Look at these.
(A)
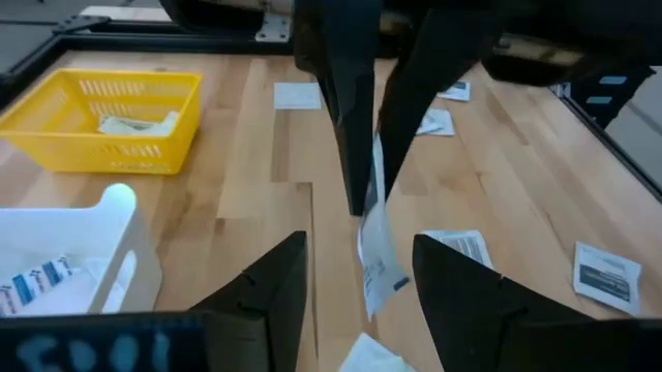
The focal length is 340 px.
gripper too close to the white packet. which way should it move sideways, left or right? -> Left
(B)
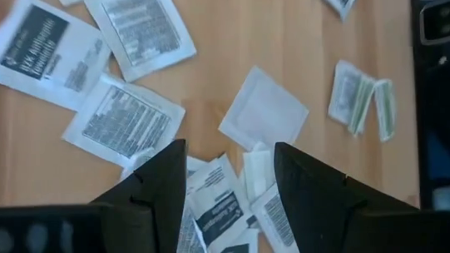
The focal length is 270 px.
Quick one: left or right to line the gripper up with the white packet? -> Left
